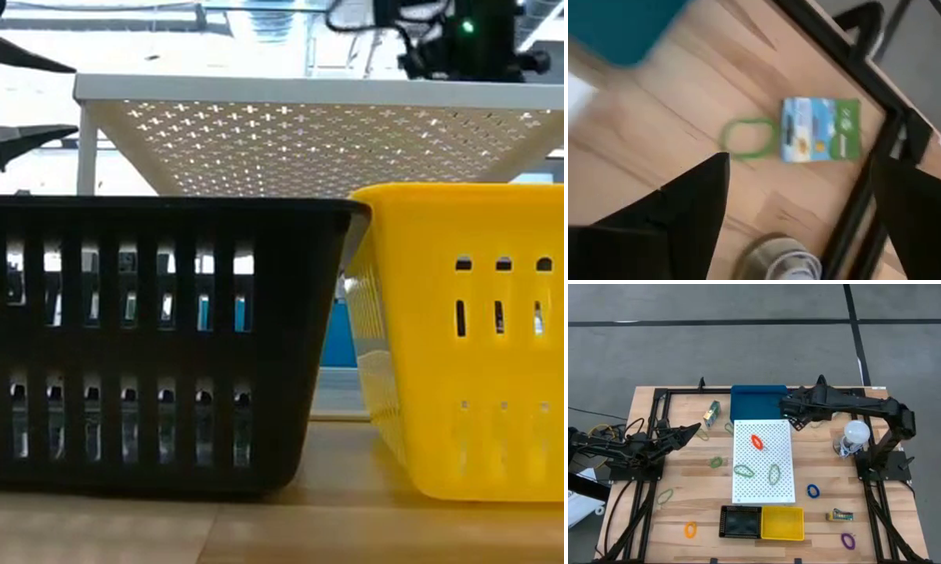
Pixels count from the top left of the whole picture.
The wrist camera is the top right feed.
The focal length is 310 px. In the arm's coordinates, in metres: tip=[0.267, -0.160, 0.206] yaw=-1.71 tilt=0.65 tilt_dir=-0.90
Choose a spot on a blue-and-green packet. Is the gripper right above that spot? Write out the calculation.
Blue-and-green packet: at (820, 130)
Spot straight below the gripper: (679, 148)
Offset right in the image ≈ 0.161 m
Offset up in the image ≈ 0.020 m
Image right, in the arm's axes = (cos(yaw), sin(yaw)) = (cos(-1.71), sin(-1.71)) = (-0.139, -0.990)
Image up, in the arm's axes = (-sin(yaw), cos(yaw)) = (0.990, -0.139)
Move = offset right × image right + offset up × image up = 0.161 × (-0.139, -0.990) + 0.020 × (0.990, -0.139) = (-0.003, -0.162) m
Goal = tip + move = (0.267, -0.160) + (-0.003, -0.162) = (0.264, -0.322) m
Length of the move = √((-0.003)² + (-0.162)²) = 0.162 m
Lined up (within 0.02 m)? 0.162 ≥ 0.02, so no
